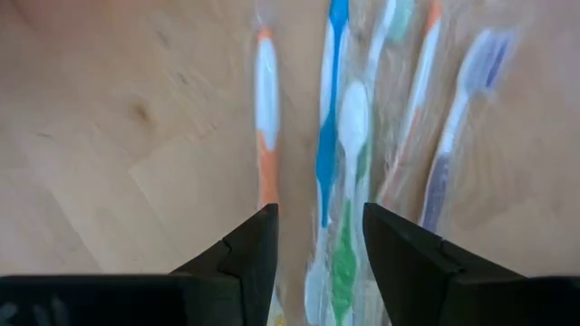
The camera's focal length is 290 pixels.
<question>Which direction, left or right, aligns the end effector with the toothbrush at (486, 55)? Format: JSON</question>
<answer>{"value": "right"}</answer>
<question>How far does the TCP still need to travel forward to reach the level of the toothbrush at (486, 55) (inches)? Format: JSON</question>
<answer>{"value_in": 2.3}</answer>
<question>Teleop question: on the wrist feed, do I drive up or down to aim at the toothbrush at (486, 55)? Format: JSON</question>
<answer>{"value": "up"}</answer>
